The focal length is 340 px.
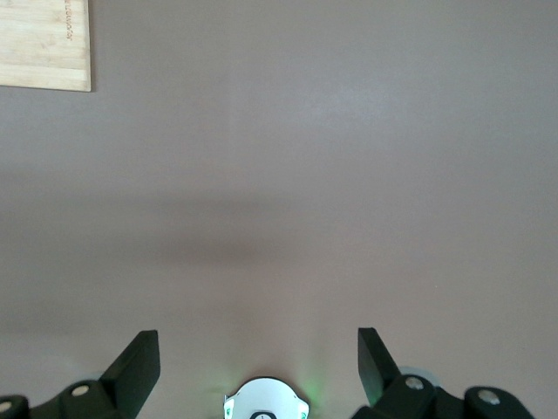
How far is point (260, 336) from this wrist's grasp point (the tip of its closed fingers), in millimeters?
601

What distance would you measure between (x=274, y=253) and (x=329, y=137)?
0.253 m

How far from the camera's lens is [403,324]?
0.709m

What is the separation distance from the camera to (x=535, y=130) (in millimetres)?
620

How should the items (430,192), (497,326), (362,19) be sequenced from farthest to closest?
(497,326) > (430,192) > (362,19)

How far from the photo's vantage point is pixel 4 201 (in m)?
0.682

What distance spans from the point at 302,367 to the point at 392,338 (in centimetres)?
20.6

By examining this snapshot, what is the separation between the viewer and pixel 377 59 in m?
0.605

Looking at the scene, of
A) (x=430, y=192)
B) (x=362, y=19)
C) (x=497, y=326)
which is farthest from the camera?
(x=497, y=326)

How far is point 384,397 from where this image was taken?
0.101m

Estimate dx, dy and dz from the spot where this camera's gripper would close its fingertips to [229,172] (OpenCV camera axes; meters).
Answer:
(-0.089, -0.134, 0.492)

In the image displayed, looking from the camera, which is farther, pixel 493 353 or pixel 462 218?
pixel 493 353

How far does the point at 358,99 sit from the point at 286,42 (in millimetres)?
166

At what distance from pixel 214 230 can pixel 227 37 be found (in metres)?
0.364

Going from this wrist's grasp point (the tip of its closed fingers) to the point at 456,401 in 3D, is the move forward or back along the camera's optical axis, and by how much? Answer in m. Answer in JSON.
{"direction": "back", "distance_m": 0.062}

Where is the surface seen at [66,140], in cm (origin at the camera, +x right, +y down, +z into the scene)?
(-41.9, -13.6, 65.3)

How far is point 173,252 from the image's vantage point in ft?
2.274

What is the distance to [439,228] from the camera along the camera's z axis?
664 mm

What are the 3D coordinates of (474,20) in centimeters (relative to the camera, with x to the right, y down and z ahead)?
(34.0, -33.4, 58.7)

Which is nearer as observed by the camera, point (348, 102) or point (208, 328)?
point (348, 102)

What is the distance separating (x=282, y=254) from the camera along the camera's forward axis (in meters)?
0.686

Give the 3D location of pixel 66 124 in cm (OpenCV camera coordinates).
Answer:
(-41.4, -16.7, 64.6)

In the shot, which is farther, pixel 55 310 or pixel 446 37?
pixel 55 310

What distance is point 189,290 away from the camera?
709 mm

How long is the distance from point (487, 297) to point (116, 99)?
0.836 meters

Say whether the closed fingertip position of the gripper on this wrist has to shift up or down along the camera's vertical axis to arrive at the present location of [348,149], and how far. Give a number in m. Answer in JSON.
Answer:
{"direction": "up", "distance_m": 0.176}

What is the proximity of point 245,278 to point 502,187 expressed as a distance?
0.536 m
